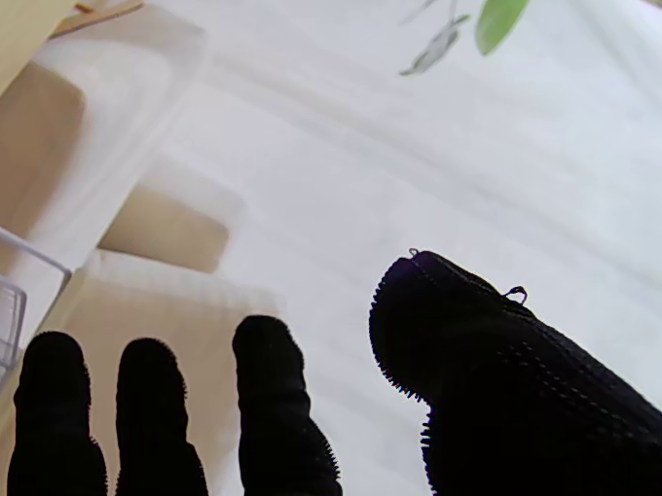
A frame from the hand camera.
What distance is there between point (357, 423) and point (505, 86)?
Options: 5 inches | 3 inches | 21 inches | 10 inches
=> 21 inches
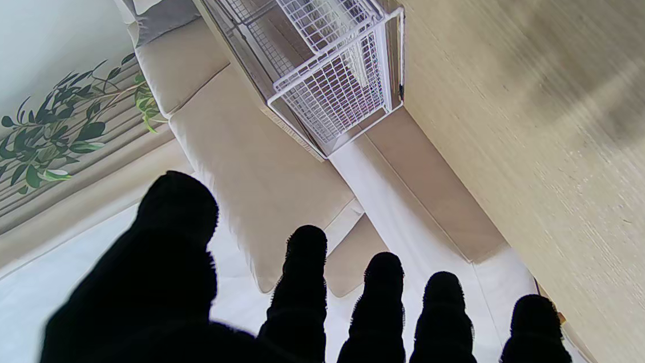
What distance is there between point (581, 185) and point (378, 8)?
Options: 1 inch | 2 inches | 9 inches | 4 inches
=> 9 inches
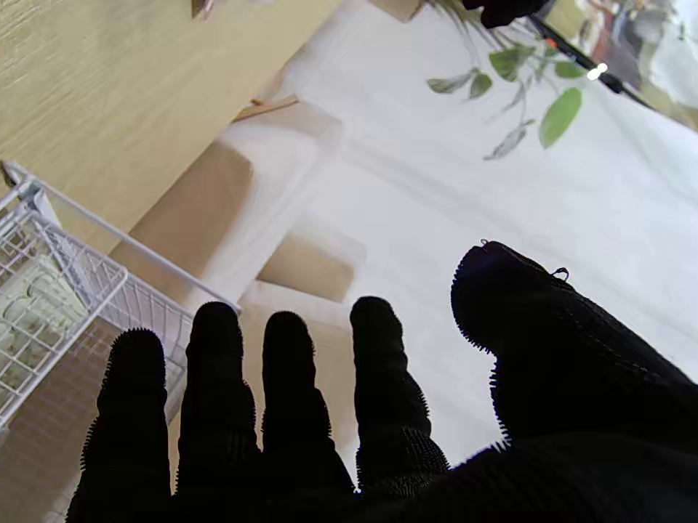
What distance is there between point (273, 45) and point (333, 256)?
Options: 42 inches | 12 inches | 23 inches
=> 12 inches
